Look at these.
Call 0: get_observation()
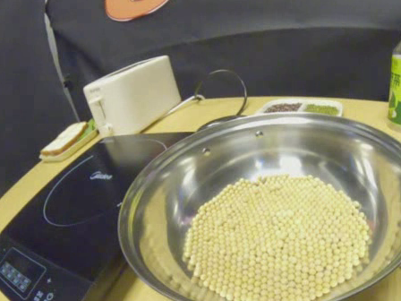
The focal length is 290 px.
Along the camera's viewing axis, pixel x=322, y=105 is 53.7 cm out.
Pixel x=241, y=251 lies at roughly 24.0 cm from the camera.
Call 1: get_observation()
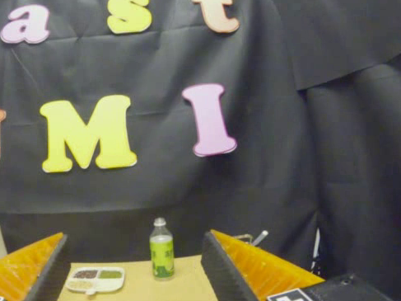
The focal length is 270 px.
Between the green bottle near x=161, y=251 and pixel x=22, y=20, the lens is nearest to the green bottle near x=161, y=251.
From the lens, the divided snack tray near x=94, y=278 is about 62.5 cm away.
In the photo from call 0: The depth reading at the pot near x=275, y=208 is 27.9 cm.
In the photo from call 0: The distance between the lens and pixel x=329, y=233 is 22.6 cm.
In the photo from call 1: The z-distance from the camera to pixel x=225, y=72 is 102.4 cm.
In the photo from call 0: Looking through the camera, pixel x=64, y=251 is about 27.1 cm away.
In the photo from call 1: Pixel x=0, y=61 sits 80.1 cm from the camera.
